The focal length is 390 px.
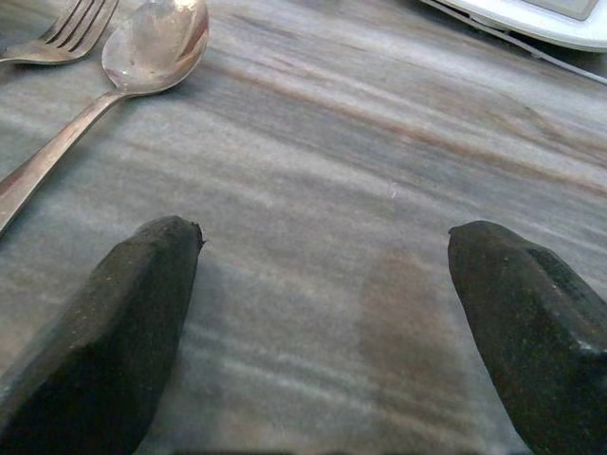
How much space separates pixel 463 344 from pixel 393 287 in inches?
0.91

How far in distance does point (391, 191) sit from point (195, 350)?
0.280 feet

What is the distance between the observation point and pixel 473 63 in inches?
9.39

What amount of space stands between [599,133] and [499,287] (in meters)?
0.184

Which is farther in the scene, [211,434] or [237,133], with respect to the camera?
[237,133]

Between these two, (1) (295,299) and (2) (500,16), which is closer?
(1) (295,299)

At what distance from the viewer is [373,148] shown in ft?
0.500

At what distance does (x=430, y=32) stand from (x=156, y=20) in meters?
0.190

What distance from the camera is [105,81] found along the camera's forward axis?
5.75 inches

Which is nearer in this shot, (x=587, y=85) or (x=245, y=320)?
(x=245, y=320)

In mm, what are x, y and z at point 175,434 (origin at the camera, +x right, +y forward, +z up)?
(-26, 76, -43)

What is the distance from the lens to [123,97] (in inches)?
5.44

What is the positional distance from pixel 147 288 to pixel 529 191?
0.150 metres

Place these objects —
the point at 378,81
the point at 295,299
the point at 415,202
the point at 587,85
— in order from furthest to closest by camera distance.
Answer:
the point at 587,85
the point at 378,81
the point at 415,202
the point at 295,299

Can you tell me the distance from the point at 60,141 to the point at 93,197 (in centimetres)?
2.2

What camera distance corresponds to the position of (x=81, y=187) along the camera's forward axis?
11.1 cm

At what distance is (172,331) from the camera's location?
2.98 inches

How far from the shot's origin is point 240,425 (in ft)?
0.260

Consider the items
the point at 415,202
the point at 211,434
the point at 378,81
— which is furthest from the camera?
the point at 378,81

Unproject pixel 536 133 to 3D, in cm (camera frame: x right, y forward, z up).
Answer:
(11.6, 18.9, 4.3)

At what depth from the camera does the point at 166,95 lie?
148 millimetres

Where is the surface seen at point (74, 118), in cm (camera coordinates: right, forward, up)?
(-7.6, 12.6, 3.4)

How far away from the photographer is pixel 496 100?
0.207m
